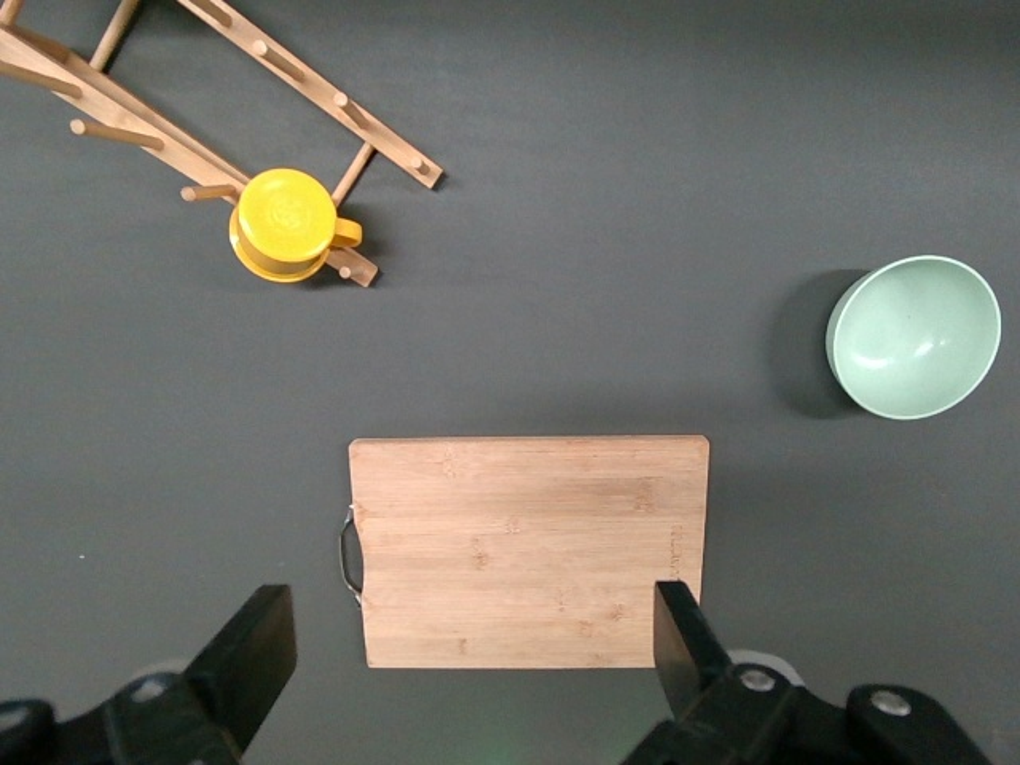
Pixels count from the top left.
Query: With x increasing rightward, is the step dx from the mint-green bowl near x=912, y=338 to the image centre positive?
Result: no
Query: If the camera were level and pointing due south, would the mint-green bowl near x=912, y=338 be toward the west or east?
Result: west
